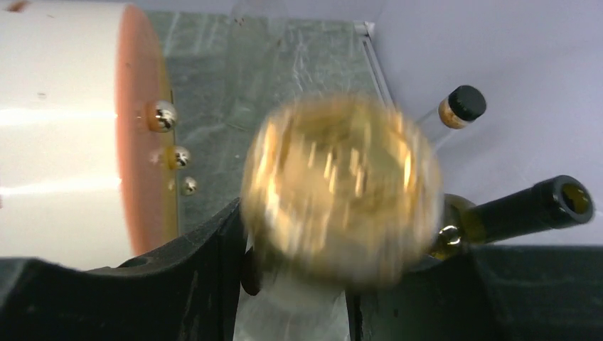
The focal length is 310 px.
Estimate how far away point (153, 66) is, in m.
0.220
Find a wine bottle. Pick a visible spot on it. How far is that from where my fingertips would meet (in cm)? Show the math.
Where the fingertips would meet: pixel (295, 207), depth ≈ 14.9 cm
Wine bottle: pixel (461, 108), depth ≈ 23.6 cm
Ahead = object depth - fingertip depth = 23.6 - 14.9 = 8.7 cm
Right of the fingertips ≈ 12.5 cm
Down from the fingertips ≈ -6.5 cm
Total distance = √(ahead² + right² + down²) = √(8.7² + 12.5² + (-6.5)²) = 16.6 cm
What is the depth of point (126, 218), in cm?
16.2
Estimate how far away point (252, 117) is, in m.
0.470
